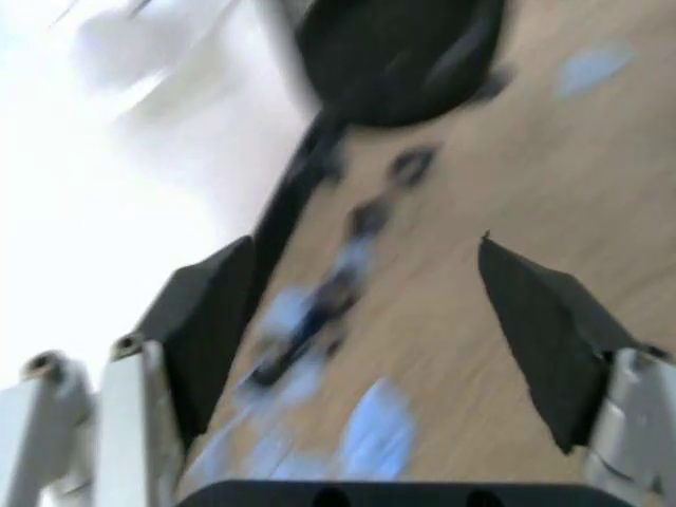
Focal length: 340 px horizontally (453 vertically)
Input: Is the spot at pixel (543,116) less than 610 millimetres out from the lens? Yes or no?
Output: yes
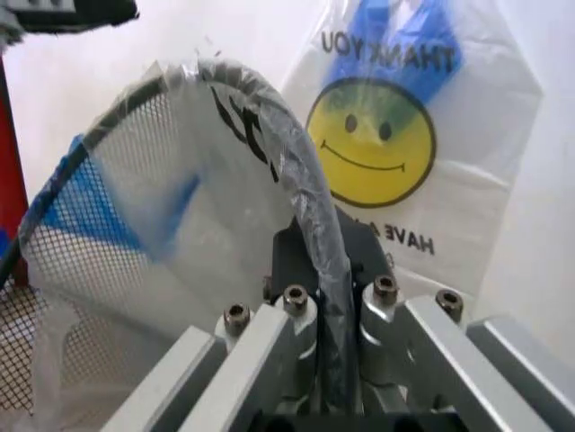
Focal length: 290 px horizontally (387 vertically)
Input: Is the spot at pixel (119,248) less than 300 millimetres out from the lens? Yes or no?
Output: yes
